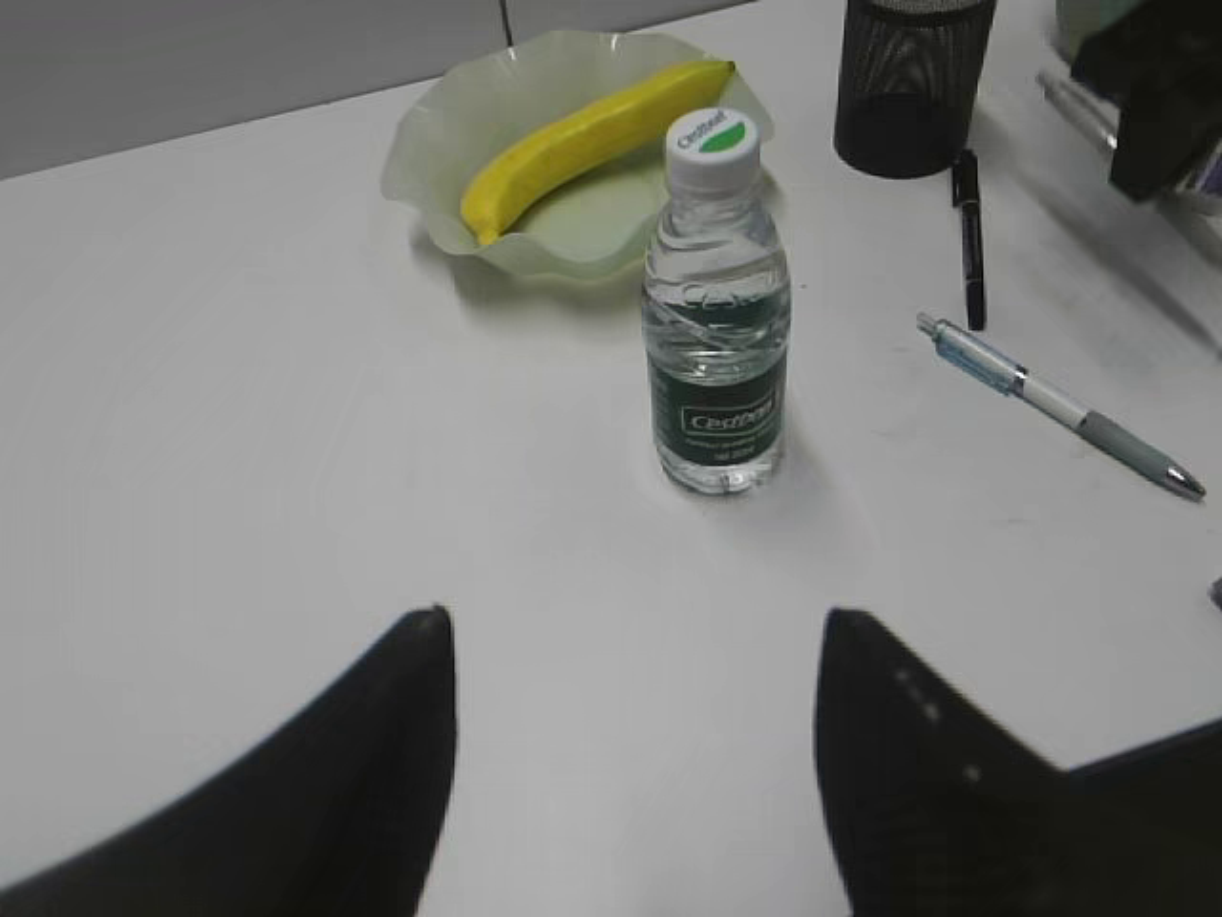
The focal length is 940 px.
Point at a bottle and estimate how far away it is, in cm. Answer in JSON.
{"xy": [715, 304], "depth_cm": 33.2}
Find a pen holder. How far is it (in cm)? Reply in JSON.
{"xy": [913, 52], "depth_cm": 49.3}
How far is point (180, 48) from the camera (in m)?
0.616
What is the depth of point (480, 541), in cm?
41.6
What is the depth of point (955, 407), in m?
0.436
